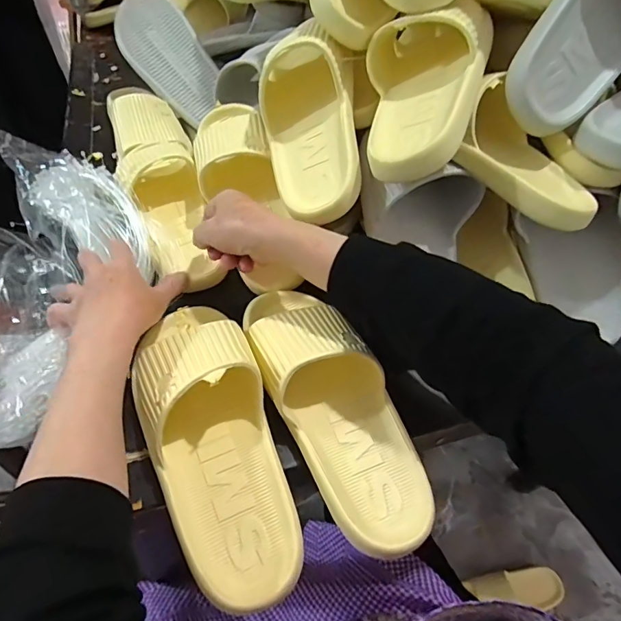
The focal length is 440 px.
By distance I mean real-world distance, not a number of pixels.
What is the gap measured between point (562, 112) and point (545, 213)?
0.325ft

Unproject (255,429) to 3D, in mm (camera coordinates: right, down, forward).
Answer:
(-46, 99, 365)

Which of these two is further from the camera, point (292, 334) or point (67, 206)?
point (67, 206)

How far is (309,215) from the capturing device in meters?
0.414

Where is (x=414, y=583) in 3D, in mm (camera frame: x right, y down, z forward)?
(129, 341, 557)

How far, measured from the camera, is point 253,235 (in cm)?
38.0

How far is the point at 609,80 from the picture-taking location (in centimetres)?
41.4

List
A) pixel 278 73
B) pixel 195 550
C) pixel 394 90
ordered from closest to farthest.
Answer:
pixel 195 550 < pixel 394 90 < pixel 278 73

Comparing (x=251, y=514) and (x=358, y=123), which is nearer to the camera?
(x=251, y=514)

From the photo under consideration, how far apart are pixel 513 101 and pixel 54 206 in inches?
19.67

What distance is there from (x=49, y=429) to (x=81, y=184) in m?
0.347

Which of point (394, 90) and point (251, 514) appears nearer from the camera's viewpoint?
point (251, 514)

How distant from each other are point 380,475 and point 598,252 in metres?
0.316

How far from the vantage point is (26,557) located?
0.764 ft

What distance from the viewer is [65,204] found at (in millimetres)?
505

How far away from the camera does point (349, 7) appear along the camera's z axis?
427 millimetres

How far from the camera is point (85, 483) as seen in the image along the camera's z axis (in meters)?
0.262

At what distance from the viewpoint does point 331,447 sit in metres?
0.364

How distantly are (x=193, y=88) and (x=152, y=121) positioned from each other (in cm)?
8.8

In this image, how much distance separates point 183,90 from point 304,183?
13.71 inches

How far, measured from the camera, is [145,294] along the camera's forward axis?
0.385m

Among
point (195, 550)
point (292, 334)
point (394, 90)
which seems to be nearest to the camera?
point (195, 550)

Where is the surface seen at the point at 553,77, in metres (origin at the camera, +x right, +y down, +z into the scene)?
(0.218, -0.211, 0.395)
